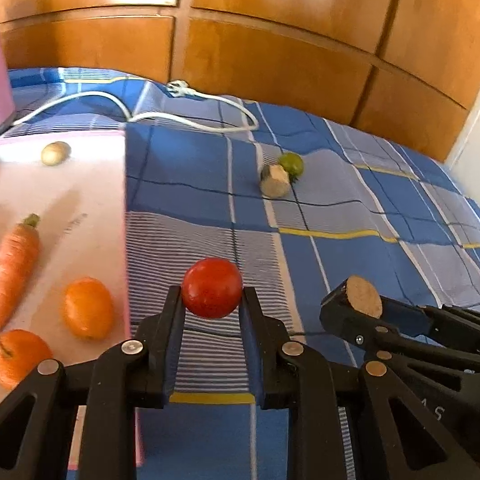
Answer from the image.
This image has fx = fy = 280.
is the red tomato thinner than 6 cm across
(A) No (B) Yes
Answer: B
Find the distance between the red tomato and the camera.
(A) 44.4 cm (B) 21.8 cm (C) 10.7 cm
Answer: C
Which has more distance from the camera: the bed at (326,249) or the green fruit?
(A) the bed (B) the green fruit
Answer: B
